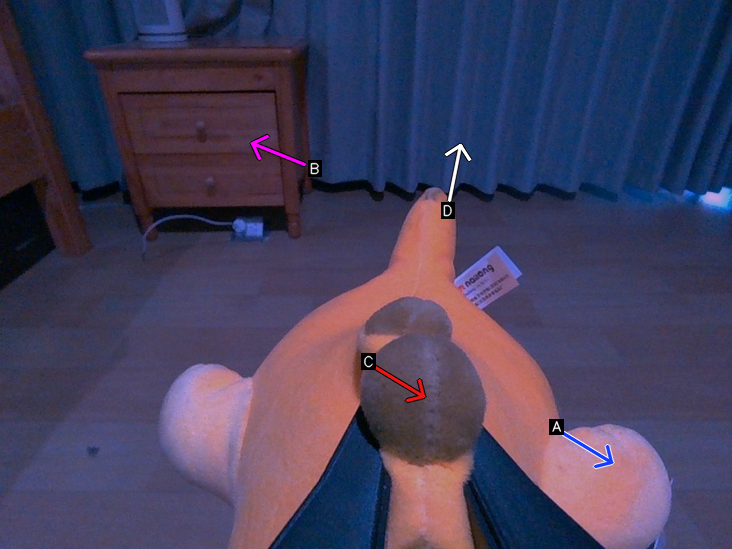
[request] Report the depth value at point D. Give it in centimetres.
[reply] 155.2 centimeters
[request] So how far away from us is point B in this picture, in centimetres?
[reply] 124.2 centimeters
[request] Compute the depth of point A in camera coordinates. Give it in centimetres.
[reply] 14.5 centimeters
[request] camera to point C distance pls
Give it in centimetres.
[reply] 7.0 centimeters
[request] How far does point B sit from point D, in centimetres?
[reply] 71.1 centimeters
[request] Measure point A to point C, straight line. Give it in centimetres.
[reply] 11.1 centimeters
